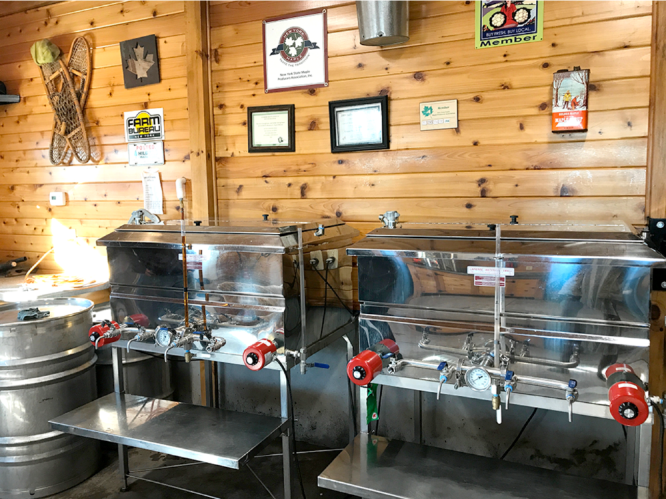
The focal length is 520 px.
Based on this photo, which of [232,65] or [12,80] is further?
[12,80]

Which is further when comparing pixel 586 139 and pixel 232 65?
pixel 232 65

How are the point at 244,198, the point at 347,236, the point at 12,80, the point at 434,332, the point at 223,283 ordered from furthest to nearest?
the point at 12,80 > the point at 244,198 > the point at 347,236 > the point at 223,283 > the point at 434,332

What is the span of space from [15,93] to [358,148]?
99.3 inches

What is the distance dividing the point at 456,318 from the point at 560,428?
40.0 inches

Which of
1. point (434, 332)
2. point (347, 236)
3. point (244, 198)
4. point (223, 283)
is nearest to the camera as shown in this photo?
point (434, 332)

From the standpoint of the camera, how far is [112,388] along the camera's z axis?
9.23ft

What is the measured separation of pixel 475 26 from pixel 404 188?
758 millimetres

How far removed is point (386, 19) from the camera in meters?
2.20

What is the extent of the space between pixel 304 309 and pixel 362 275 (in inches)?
13.8

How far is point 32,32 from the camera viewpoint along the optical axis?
3361 mm

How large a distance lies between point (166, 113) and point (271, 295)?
1.62 meters

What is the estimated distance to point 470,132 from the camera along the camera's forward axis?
90.1 inches

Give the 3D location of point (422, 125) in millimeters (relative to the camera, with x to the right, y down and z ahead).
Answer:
(408, -565, 2367)

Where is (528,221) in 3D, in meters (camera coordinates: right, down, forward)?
(0.83, -0.12, 2.20)

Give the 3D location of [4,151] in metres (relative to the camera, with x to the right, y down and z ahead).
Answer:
(-2.28, -0.68, 3.59)

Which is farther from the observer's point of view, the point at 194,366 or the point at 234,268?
the point at 194,366

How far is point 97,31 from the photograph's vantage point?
10.3 feet

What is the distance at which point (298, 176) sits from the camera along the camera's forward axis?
8.76 feet

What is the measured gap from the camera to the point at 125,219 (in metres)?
3.20

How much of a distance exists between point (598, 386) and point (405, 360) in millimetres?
565

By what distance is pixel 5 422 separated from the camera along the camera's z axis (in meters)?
2.33

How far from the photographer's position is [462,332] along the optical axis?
1646 millimetres
